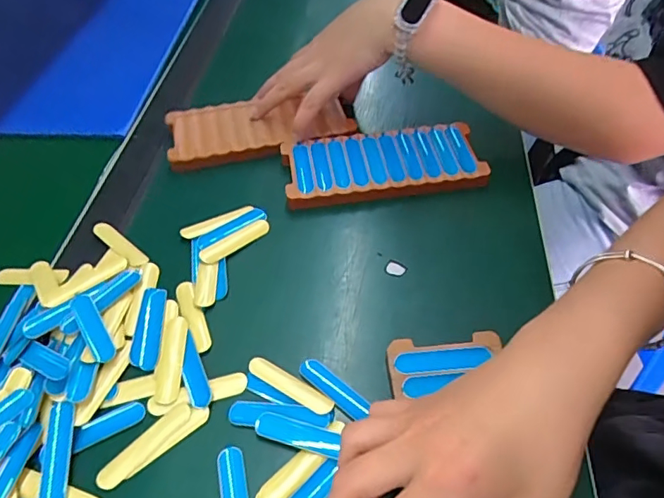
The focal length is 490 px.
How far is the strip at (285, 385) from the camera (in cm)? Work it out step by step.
Edges: (250, 360), (331, 411)
Real span ≈ 6.2 cm
Span in the image = sqrt((331 - 250)^2 + (411 - 360)^2) = 96 px
Depth = focal length * real span / span in the image = 490 * 6.2 / 96 = 31.6 cm
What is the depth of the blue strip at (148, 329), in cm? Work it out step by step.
Edges: (156, 288), (141, 370)
Real span ≈ 5.9 cm
Span in the image = sqrt((156 - 141)^2 + (370 - 288)^2) = 83 px
Depth = focal length * real span / span in the image = 490 * 5.9 / 83 = 34.8 cm
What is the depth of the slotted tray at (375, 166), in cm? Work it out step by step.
Edges: (285, 189), (488, 163)
Real span ≈ 18.5 cm
Span in the image = sqrt((488 - 285)^2 + (189 - 163)^2) = 205 px
Depth = focal length * real span / span in the image = 490 * 18.5 / 205 = 44.2 cm
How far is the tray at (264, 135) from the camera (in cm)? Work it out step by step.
Edges: (166, 155), (357, 126)
Real span ≈ 18.7 cm
Span in the image = sqrt((357 - 166)^2 + (155 - 126)^2) = 193 px
Depth = focal length * real span / span in the image = 490 * 18.7 / 193 = 47.5 cm
